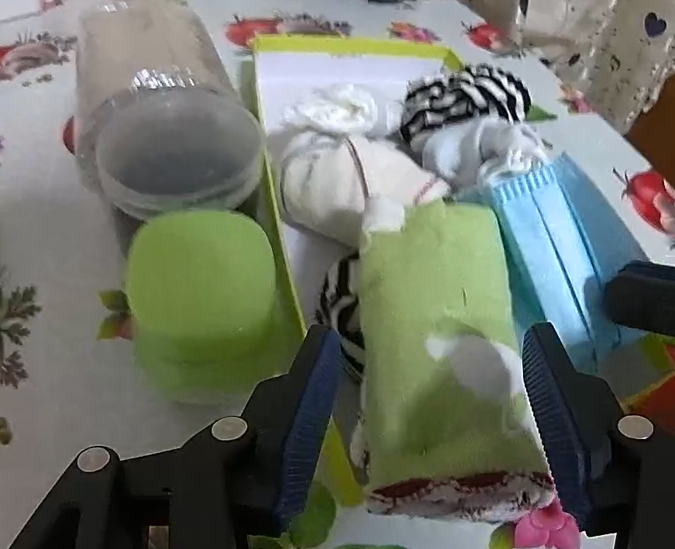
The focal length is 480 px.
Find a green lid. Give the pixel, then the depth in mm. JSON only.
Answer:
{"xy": [202, 291], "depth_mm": 139}

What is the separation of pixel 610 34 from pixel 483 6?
39.3 cm

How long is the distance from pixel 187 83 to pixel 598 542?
0.266 meters

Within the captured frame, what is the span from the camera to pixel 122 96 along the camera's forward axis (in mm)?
188

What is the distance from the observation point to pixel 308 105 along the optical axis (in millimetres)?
217

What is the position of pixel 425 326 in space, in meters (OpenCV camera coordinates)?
(0.026, 0.016, 0.139)

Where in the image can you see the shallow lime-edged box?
[280, 222]

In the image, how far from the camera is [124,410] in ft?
0.559

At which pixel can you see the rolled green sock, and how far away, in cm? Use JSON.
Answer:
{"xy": [446, 330], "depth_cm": 13.8}

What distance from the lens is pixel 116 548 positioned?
60 mm

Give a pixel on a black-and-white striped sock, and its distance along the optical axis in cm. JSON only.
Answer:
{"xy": [466, 98], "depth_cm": 23.2}

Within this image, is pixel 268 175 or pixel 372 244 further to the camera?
pixel 268 175

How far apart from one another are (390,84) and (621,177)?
194 mm

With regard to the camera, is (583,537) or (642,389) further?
(642,389)

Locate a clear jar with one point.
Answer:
[160, 105]

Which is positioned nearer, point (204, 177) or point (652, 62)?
point (204, 177)

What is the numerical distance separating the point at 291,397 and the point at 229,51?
32.1cm

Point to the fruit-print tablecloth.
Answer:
(5, 447)

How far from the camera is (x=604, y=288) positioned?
6.25 inches

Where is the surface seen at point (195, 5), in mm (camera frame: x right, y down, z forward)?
(-146, -245, 387)

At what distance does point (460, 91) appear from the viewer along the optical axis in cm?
23.4

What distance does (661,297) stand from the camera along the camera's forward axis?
0.132 meters

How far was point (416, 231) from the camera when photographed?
16.0 centimetres
